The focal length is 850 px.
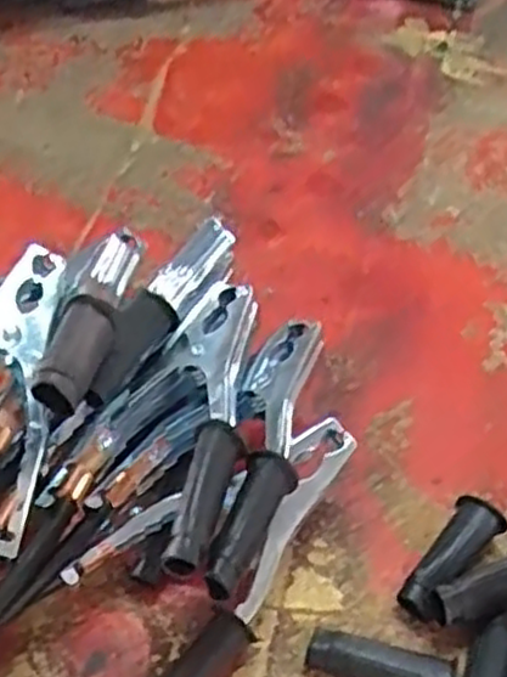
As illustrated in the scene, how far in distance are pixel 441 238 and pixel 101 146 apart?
0.23m

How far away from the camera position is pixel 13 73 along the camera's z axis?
2.017 feet

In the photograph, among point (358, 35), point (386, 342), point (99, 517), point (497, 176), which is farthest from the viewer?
point (358, 35)

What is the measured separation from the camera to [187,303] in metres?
0.41

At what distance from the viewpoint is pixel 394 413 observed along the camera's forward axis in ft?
1.47

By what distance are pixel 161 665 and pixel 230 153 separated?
1.154 ft

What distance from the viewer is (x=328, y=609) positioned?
374 millimetres

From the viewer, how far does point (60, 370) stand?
1.013 ft

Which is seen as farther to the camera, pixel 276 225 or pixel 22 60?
pixel 22 60

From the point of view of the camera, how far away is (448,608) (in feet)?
1.17

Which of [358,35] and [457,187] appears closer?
[457,187]

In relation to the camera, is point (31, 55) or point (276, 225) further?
point (31, 55)

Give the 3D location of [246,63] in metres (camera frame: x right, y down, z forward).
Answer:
(-0.006, -0.198, 0.647)

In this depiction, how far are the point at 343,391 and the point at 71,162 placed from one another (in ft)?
0.78

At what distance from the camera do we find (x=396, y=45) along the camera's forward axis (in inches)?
26.94

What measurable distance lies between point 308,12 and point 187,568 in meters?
0.53

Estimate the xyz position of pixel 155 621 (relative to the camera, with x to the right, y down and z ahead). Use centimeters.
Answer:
(-4.3, 12.4, 36.2)

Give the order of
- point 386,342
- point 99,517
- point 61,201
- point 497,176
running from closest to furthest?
point 99,517, point 386,342, point 61,201, point 497,176

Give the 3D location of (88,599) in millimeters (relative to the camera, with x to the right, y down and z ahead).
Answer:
(-73, 115, 364)

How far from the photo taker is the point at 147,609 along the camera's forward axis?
365mm

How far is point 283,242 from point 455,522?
211mm

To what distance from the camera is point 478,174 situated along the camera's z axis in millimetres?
588

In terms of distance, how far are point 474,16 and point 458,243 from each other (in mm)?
268
